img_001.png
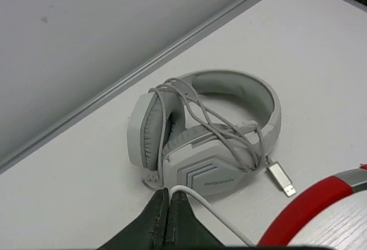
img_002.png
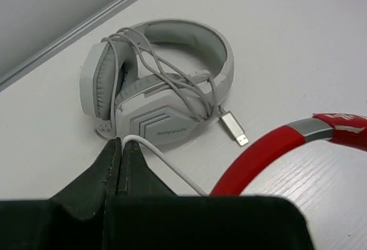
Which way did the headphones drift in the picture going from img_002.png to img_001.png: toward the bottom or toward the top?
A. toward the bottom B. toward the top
A

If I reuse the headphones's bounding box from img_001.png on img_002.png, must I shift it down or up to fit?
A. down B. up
B

